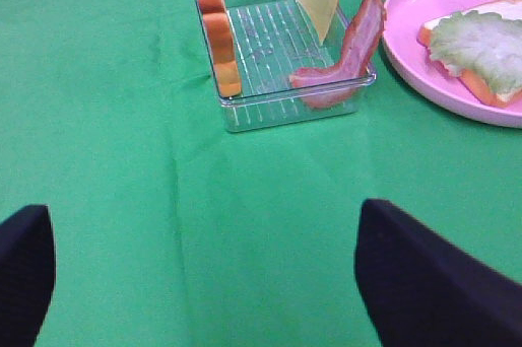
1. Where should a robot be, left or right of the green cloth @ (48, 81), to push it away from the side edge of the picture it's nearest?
left
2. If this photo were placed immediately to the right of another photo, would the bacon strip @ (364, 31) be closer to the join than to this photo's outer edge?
no
